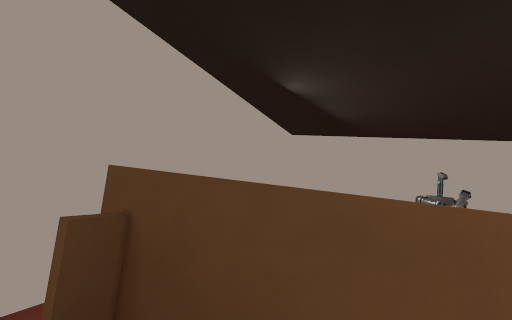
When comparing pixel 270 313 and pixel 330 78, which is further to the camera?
pixel 330 78

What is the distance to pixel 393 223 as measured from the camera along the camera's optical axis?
97.8cm

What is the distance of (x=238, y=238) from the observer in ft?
4.111

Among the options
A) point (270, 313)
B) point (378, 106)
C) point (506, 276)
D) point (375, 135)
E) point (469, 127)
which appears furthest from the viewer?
point (375, 135)

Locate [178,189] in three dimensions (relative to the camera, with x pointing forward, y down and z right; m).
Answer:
(1.455, 0.173, -0.456)

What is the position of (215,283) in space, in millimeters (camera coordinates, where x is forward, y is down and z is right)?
(1277, 637, -209)

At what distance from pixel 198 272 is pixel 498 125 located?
13.624ft

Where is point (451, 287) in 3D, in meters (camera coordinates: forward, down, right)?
(0.880, 0.453, 0.695)

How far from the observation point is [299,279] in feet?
3.619

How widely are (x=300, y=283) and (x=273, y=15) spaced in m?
1.594

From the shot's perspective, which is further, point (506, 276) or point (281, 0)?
point (281, 0)

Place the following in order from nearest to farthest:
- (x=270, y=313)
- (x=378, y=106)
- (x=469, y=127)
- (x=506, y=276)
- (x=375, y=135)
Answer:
(x=506, y=276)
(x=270, y=313)
(x=378, y=106)
(x=469, y=127)
(x=375, y=135)

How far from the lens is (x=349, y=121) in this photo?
390.5 cm

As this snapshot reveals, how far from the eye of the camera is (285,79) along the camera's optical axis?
261.1 centimetres

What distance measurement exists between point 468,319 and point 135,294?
1.616m

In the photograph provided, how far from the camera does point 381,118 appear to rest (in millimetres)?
3559

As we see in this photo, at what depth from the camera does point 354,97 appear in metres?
2.885

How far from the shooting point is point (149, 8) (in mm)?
1708

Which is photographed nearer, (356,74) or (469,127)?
(356,74)

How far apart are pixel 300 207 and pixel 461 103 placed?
8.841 feet

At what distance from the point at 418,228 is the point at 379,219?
0.441 feet

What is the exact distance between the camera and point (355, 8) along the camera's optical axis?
4.863 feet

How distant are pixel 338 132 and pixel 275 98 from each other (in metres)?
2.025
